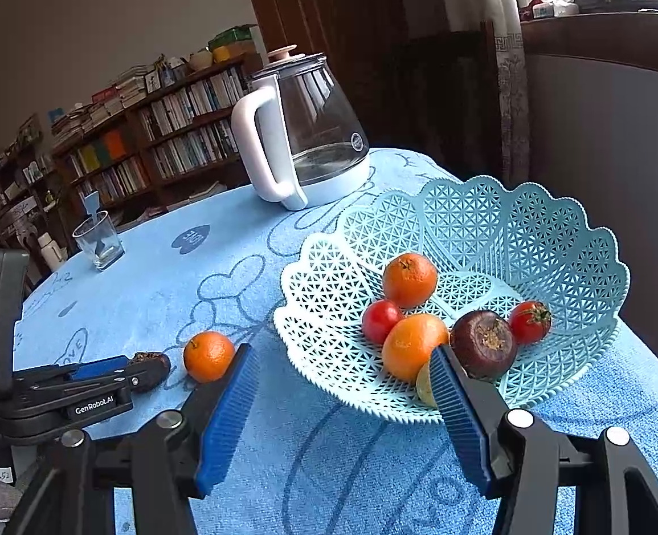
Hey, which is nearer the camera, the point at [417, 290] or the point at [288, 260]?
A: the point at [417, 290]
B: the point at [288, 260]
A

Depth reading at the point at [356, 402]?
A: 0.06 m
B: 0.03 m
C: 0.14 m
C

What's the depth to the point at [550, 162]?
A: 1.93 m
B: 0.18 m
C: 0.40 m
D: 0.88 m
D

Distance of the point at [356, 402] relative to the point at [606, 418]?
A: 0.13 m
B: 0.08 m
A

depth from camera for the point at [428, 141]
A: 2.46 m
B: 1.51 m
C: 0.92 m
B

